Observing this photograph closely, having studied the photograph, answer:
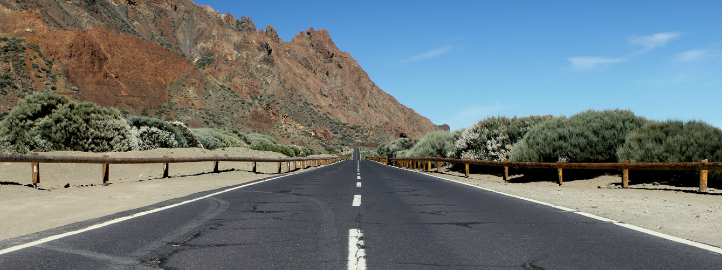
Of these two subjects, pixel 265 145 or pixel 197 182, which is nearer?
pixel 197 182

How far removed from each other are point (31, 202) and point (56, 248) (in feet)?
18.3

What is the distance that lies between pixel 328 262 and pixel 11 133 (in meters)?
27.3

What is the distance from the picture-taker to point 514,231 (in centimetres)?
601

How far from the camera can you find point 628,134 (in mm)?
16234

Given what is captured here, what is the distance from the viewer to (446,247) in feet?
16.5

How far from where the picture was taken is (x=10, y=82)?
58.1 meters

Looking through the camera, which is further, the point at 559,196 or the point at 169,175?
the point at 169,175

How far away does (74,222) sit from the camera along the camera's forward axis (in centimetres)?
673

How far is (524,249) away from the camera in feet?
16.1

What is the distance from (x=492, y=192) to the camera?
1190 centimetres

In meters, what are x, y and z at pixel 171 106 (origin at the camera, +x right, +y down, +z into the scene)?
(-32.06, -4.78, 74.56)

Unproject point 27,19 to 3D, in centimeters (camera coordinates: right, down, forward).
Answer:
(-5464, -1897, 7238)

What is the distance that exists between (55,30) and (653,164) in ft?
290

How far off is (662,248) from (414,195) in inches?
251

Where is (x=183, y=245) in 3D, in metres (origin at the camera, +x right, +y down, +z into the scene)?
(-2.05, 1.27, 5.09)

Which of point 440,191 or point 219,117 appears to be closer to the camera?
point 440,191

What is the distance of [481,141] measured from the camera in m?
25.5

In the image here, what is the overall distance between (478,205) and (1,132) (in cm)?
2716

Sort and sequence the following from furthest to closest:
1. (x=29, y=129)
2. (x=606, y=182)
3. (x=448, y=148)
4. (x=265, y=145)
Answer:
(x=265, y=145)
(x=448, y=148)
(x=29, y=129)
(x=606, y=182)

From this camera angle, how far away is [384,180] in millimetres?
17703

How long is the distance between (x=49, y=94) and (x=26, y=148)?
4603mm

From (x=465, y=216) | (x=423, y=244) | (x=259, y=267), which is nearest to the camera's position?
(x=259, y=267)
